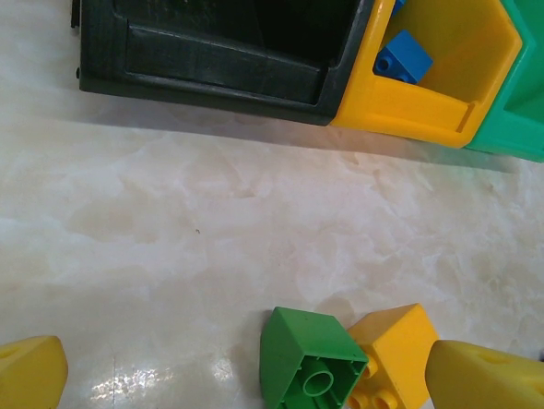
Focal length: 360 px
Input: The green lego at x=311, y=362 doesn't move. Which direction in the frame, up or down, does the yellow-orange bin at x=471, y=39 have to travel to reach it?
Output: down
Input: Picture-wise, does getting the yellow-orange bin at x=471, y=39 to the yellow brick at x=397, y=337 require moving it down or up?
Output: down
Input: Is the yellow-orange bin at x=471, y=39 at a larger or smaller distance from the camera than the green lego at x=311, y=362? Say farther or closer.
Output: farther
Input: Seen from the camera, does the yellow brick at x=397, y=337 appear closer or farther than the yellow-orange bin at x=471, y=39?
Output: closer
